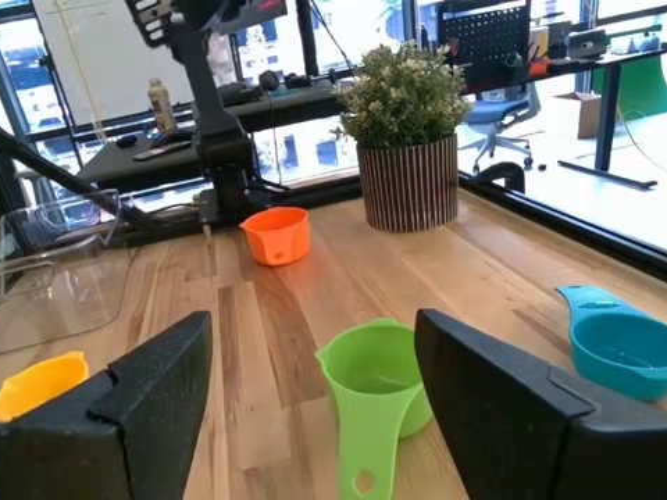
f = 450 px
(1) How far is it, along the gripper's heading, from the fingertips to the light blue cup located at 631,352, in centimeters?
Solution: Approx. 17.3 centimeters.
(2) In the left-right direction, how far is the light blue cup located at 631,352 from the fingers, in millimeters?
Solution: Right by 237 millimeters.
